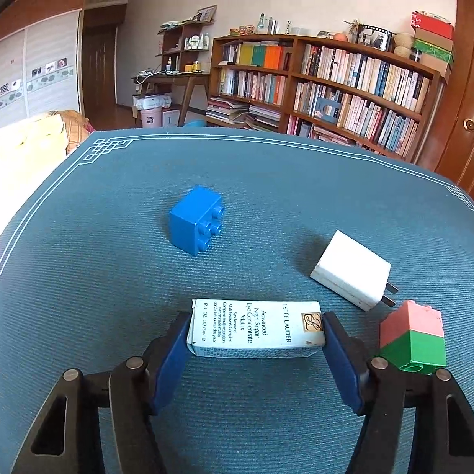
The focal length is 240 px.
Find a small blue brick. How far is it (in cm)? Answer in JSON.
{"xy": [196, 216], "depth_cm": 13.1}
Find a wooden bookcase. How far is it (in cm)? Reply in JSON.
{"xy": [293, 75], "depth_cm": 107.5}
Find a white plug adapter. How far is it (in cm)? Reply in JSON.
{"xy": [347, 268], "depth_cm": 13.7}
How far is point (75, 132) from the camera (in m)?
0.713
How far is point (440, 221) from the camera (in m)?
0.248
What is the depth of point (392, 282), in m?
0.164
